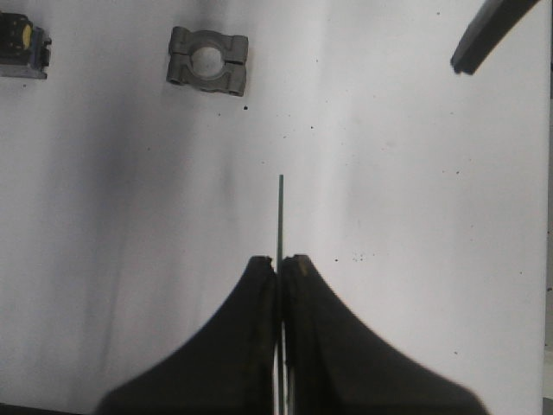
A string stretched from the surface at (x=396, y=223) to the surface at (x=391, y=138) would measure 5.9 cm.
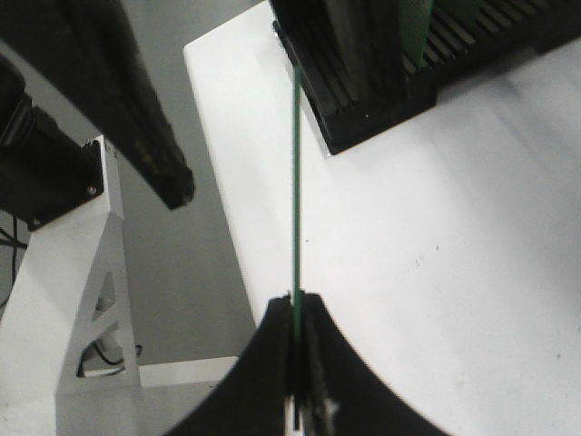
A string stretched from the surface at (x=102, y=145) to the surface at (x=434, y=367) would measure 36.6 cm.
